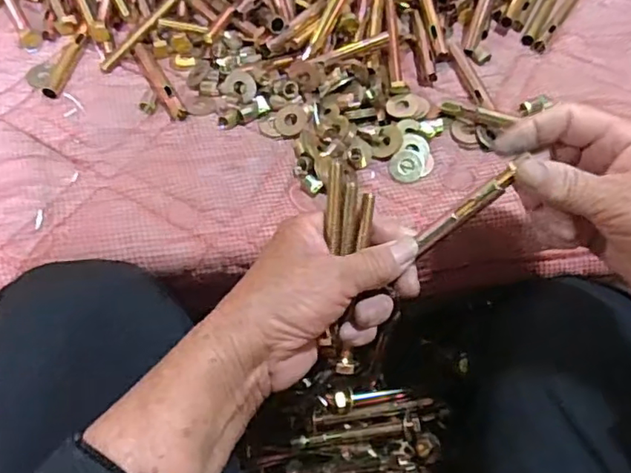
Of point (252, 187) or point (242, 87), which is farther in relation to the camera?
point (242, 87)

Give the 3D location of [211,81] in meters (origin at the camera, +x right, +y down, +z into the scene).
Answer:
(-0.083, -0.123, 0.455)

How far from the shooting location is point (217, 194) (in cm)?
39.7

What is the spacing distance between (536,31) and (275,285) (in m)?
0.36

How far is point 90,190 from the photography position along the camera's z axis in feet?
1.30

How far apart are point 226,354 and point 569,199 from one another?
0.632 feet

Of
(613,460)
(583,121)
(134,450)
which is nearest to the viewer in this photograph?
(134,450)

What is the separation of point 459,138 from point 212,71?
0.658 ft

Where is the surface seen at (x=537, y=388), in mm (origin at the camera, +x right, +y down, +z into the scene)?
(144, 99, 374)

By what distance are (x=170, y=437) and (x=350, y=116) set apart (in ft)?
0.86

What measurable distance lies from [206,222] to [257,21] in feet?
0.62

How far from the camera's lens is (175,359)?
280 mm

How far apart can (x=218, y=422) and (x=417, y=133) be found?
0.25m

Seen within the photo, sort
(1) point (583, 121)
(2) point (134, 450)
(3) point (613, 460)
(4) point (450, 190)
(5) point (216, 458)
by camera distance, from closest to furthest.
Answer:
(2) point (134, 450)
(5) point (216, 458)
(1) point (583, 121)
(3) point (613, 460)
(4) point (450, 190)

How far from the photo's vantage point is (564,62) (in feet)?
1.60

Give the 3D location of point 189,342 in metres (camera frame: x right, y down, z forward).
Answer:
(-0.063, 0.053, 0.287)

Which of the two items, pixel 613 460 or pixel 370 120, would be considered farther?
pixel 370 120

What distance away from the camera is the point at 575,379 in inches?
14.43

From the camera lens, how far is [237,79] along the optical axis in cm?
44.4

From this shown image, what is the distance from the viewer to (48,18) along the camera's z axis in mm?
481

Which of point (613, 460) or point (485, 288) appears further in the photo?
point (485, 288)

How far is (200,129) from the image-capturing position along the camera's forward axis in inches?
16.89

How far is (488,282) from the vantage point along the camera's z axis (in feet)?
1.39
